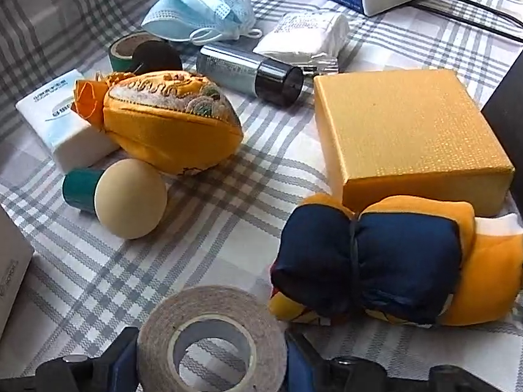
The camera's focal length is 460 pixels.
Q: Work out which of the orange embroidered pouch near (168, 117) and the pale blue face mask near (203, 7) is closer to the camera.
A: Looks like the orange embroidered pouch.
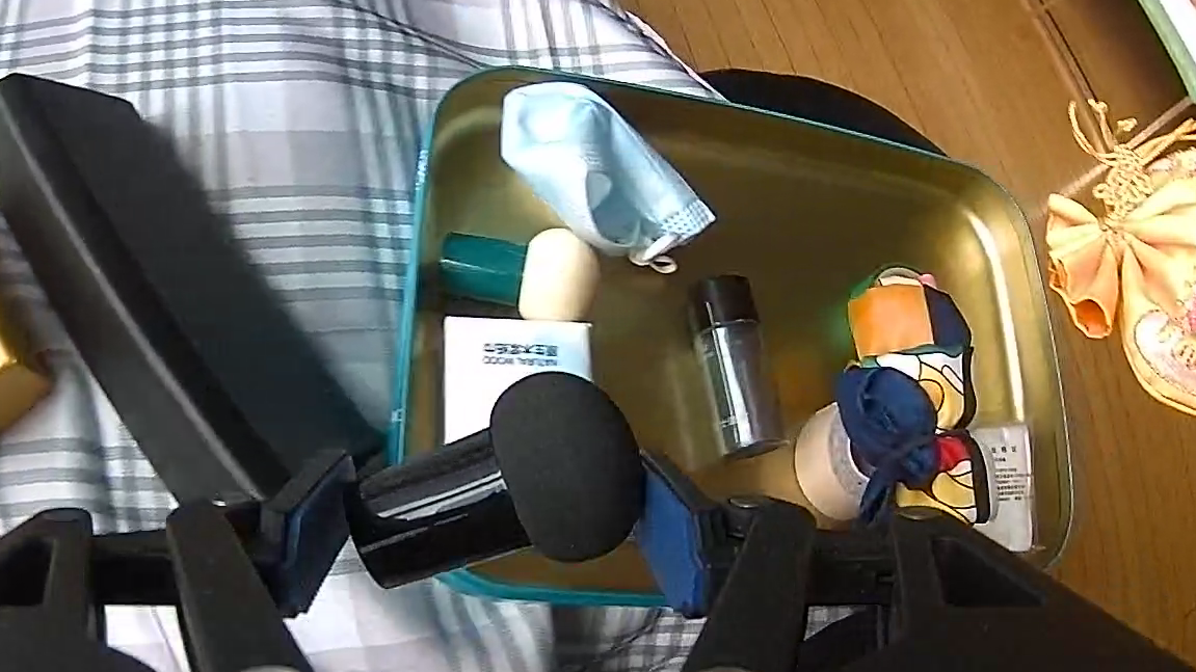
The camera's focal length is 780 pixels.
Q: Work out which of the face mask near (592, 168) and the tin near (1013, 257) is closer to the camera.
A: Looks like the face mask.
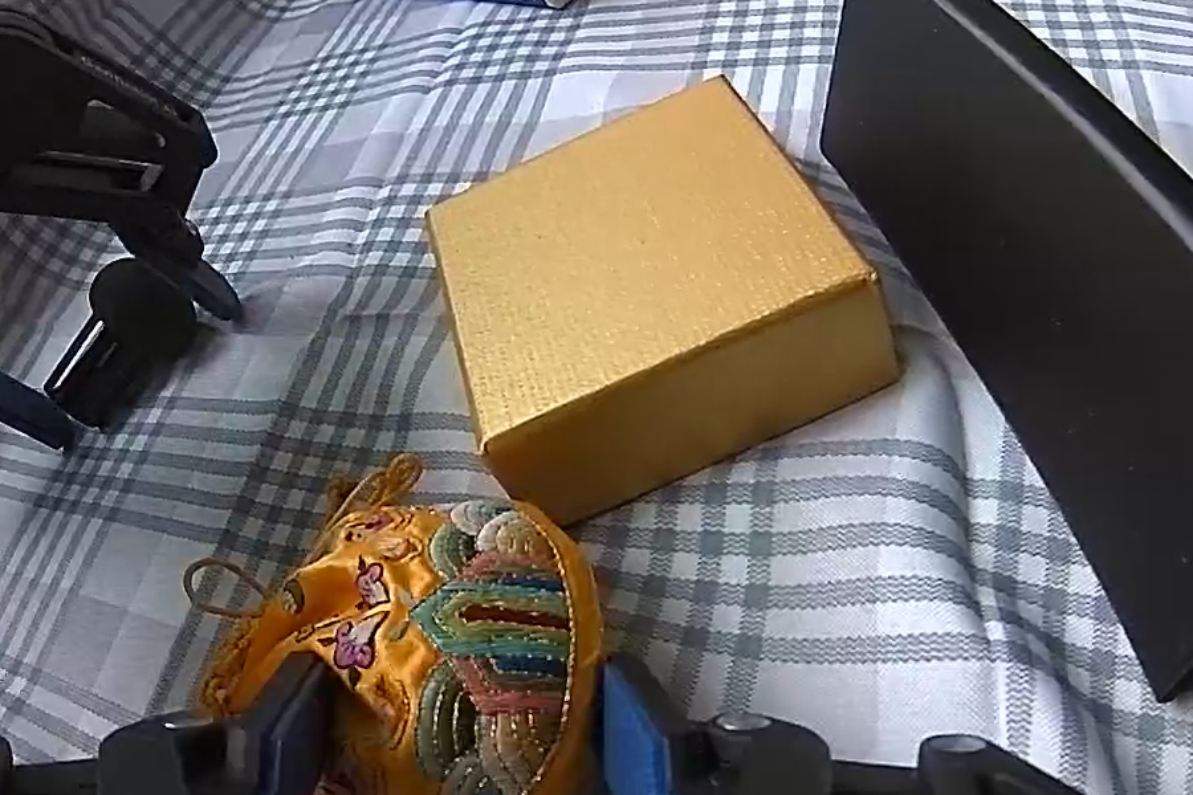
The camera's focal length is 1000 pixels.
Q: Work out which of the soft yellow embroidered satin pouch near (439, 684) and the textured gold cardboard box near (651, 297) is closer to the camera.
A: Looks like the soft yellow embroidered satin pouch.
